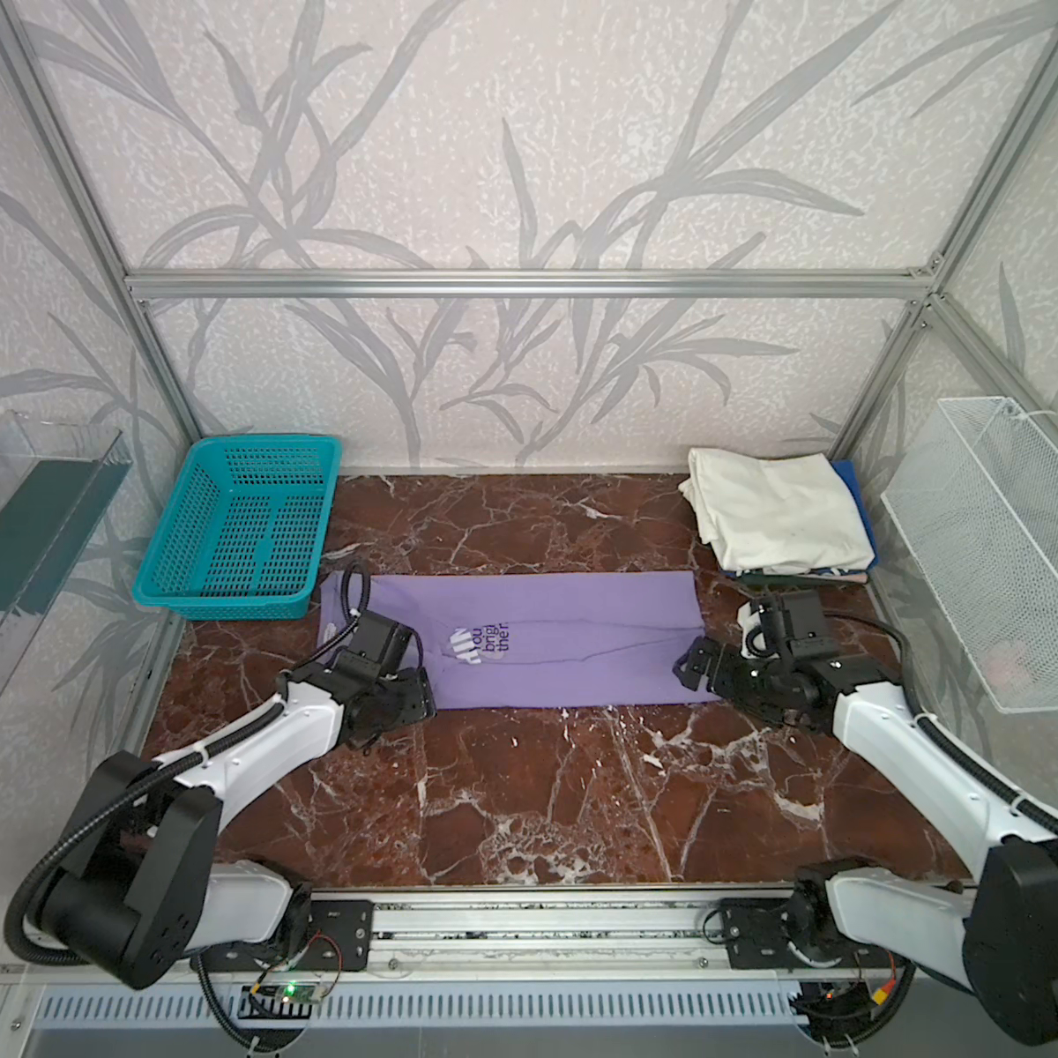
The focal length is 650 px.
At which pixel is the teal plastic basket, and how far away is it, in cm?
(244, 534), 114.3 cm
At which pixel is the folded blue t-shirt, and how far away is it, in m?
(847, 469), 1.203 m
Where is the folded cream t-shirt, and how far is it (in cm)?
(793, 513), 106.1 cm
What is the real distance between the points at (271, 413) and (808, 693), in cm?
97.5
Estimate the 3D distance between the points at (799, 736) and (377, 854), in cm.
59.4
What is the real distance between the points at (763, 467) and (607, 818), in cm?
66.2
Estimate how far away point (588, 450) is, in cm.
125.3
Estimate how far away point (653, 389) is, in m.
1.16
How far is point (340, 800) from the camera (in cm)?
85.4
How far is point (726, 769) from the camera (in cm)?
88.3
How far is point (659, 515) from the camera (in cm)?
118.7
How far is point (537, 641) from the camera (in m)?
1.01
